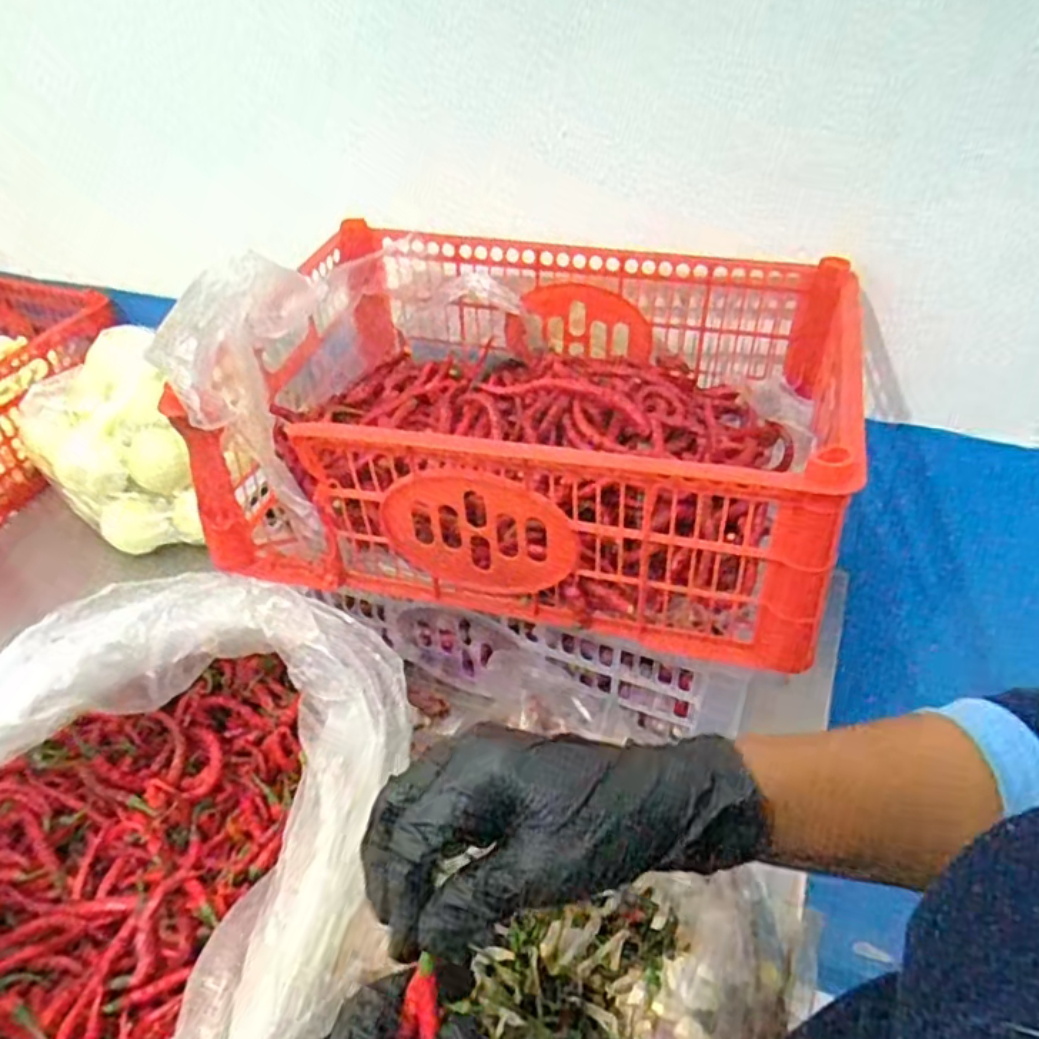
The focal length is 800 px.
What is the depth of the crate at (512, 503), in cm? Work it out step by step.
Opposite edges: (162, 410), (867, 468)
Real span ≈ 49.8 cm
Span in the image = sqrt((867 - 162)^2 + (468 - 410)^2) = 707 px
Distance = focal length * real span / span in the image = 800 * 49.8 / 707 = 56.4 cm
